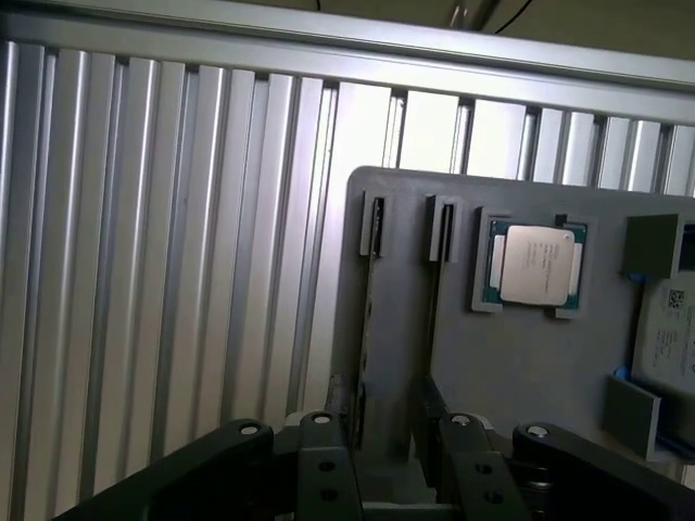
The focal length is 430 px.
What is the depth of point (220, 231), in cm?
25.1
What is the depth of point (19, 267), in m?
0.249
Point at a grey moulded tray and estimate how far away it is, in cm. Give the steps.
Position in the image: (522, 364)
Edge pixels: (337, 308), (631, 335)
Size in the image = sqrt((631 - 337)^2 + (335 - 308)^2) = 295 px
Physical size ≈ 17.3 cm
Depth = focal length * physical size / size in the image = 430 * 17.3 / 295 = 25.2 cm
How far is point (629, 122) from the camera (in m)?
0.251
